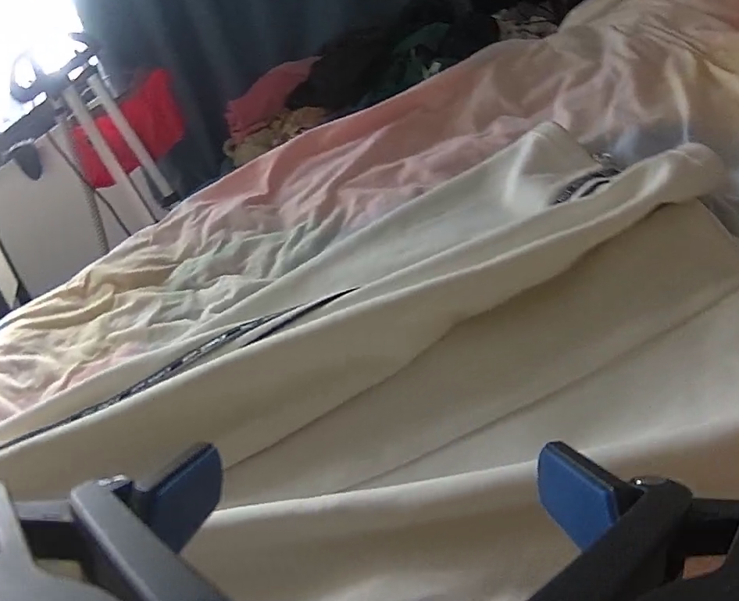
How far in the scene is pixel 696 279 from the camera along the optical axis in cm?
32.1

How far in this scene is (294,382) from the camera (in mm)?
376

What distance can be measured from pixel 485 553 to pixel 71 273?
199.8 centimetres

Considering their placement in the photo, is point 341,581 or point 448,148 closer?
point 341,581

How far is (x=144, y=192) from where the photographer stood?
1332mm

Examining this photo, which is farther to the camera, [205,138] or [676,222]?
[205,138]

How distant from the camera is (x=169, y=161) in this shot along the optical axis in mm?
1522

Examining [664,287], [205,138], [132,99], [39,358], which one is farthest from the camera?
[205,138]

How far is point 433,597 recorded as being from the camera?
24.2 cm

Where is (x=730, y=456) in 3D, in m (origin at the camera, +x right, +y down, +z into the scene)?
(0.154, 0.066, 0.208)

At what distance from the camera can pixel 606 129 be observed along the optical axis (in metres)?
0.536

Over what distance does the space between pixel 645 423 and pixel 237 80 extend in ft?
5.512

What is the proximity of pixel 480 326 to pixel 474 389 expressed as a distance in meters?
0.054

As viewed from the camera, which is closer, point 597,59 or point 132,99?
point 597,59

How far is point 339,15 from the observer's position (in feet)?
5.466

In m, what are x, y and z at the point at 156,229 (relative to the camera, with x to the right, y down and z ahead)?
(-0.302, -0.102, 0.785)

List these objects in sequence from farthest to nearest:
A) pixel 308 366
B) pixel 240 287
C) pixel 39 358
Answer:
pixel 39 358
pixel 240 287
pixel 308 366

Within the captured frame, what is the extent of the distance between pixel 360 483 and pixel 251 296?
26.3cm

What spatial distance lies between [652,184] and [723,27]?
1.551 feet

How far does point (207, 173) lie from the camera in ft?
5.576

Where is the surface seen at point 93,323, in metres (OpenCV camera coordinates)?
(-0.351, 0.028, 0.681)

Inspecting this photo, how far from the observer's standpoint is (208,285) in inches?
25.20

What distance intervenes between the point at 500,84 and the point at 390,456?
20.91 inches
